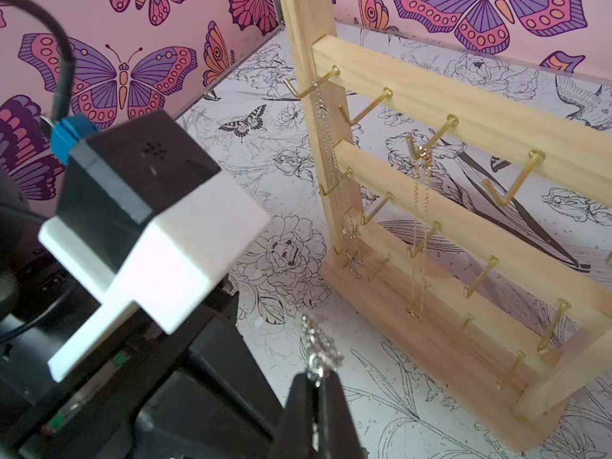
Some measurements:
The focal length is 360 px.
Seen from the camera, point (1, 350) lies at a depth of 7 in.
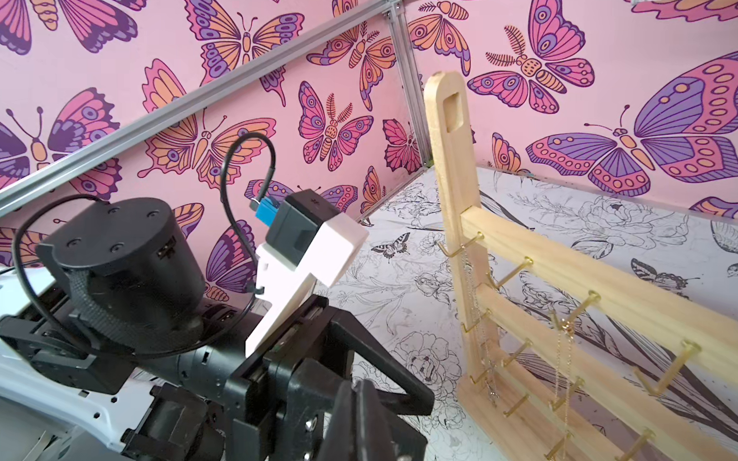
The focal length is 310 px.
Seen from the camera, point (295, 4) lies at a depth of 24 in.
